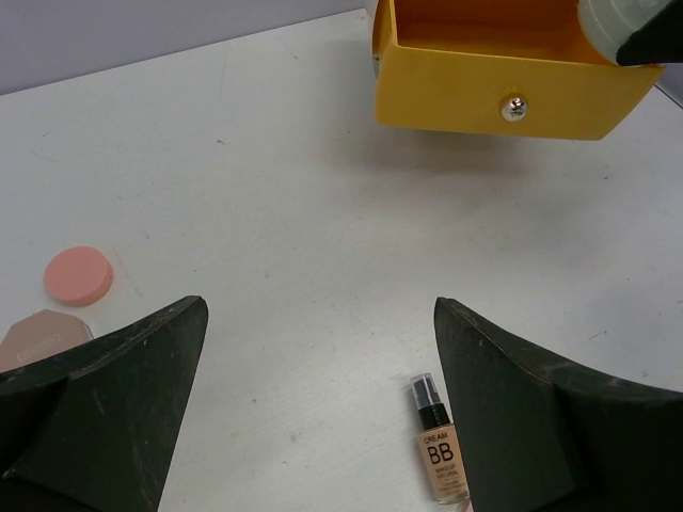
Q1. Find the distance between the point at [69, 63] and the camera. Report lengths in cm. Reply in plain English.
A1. From where the picture was taken, the point at [69, 63] is about 50.3 cm away.

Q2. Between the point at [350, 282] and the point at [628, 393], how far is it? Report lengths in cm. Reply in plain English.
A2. Measured in 3D, the distance from the point at [628, 393] to the point at [350, 282] is 34.8 cm.

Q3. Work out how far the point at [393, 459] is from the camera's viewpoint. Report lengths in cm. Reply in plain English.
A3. In camera coordinates, the point at [393, 459] has a depth of 34.1 cm.

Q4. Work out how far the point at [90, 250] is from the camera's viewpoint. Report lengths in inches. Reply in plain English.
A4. The point at [90, 250] appears at a camera distance of 15.4 in.

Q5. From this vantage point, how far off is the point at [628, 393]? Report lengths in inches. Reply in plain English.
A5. The point at [628, 393] lies at roughly 2.6 in from the camera.

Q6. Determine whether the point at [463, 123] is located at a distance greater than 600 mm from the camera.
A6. No.

